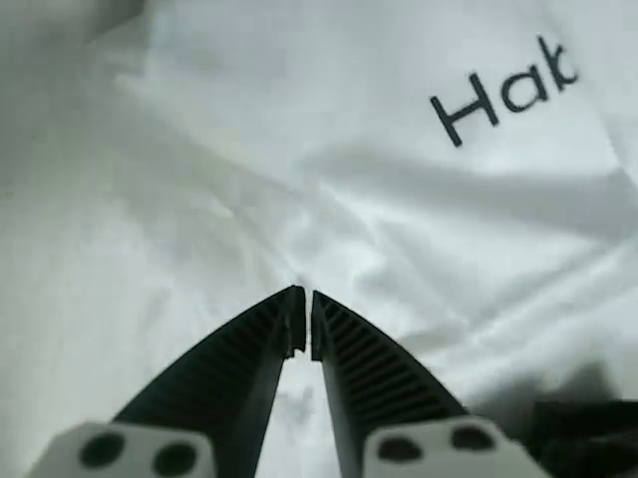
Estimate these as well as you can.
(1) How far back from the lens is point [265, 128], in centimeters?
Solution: Maybe 17.0 cm.
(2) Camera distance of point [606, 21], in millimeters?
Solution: Maybe 163 mm.
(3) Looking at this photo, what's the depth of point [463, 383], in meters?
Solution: Roughly 0.216 m from the viewpoint.
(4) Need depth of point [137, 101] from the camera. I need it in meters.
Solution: Its depth is about 0.164 m.
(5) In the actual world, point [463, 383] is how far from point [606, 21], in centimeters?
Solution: approx 16.2 cm
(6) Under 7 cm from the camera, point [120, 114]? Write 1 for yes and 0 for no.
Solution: 0
